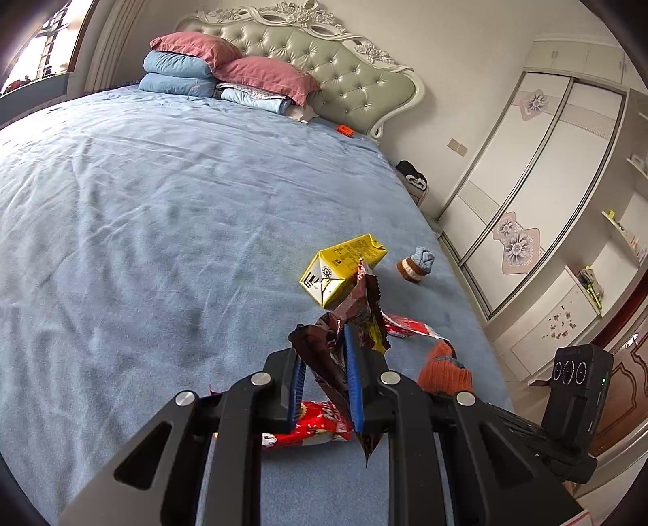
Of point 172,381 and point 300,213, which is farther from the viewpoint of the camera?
point 300,213

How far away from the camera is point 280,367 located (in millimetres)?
88

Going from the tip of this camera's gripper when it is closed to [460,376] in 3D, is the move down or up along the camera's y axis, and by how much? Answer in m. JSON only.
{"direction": "down", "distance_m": 0.051}

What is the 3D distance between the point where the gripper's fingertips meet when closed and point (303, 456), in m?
0.100

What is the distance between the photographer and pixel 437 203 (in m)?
2.157

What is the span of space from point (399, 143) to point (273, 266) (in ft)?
6.535

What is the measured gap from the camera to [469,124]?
5.360 ft

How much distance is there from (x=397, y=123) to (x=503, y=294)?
4.992 ft

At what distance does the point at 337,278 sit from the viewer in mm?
244

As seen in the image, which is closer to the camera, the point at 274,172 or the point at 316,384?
the point at 316,384

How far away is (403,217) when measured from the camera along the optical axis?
2.054 ft

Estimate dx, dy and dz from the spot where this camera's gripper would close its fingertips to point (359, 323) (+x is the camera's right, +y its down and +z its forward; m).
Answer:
(0.018, -0.006, 0.001)

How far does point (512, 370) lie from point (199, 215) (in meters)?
1.911

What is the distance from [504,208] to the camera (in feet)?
4.684

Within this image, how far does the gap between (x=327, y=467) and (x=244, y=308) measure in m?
0.157

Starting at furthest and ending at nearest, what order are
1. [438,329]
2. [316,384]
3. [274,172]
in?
[274,172]
[438,329]
[316,384]

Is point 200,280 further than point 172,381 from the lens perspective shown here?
Yes

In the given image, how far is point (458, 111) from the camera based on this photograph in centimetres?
157.4

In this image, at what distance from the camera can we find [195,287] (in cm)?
21.8

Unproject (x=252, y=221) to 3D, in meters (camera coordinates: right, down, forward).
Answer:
(-0.103, -0.069, 0.338)

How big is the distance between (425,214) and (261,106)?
1746mm

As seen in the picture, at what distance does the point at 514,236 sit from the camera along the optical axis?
1303 millimetres

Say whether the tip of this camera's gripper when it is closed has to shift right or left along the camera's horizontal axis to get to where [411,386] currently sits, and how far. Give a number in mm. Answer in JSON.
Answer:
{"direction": "right", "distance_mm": 29}

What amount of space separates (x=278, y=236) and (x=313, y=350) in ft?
0.825

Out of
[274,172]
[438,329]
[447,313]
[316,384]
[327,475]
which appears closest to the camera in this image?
[327,475]

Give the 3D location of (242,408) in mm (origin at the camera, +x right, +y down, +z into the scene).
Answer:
(-24, 40, 62)

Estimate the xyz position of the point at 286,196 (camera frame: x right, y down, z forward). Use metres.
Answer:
(-0.070, -0.136, 0.441)
